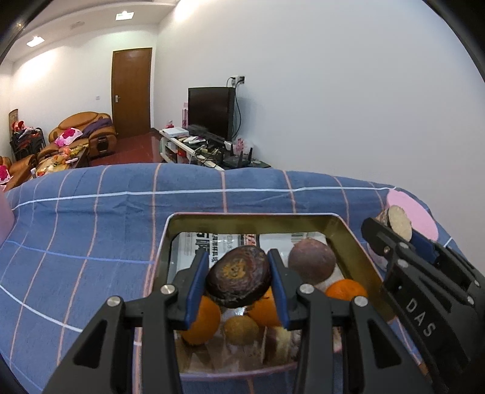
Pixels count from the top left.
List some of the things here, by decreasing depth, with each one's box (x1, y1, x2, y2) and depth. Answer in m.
brown wooden door: [112, 48, 152, 139], 2.636 m
brown leather armchair: [38, 112, 117, 161], 2.300 m
white tv stand: [159, 130, 224, 171], 2.009 m
black television: [188, 87, 236, 143], 1.455 m
small brown round fruit: [288, 238, 336, 285], 0.153 m
orange fruit: [325, 279, 368, 301], 0.133 m
orange fruit: [247, 287, 281, 327], 0.125 m
small brown round fruit: [224, 316, 259, 346], 0.117 m
orange fruit: [181, 296, 221, 346], 0.115 m
metal tray: [153, 213, 395, 381], 0.107 m
newspaper: [168, 232, 344, 375], 0.098 m
small brown round fruit: [206, 245, 272, 309], 0.096 m

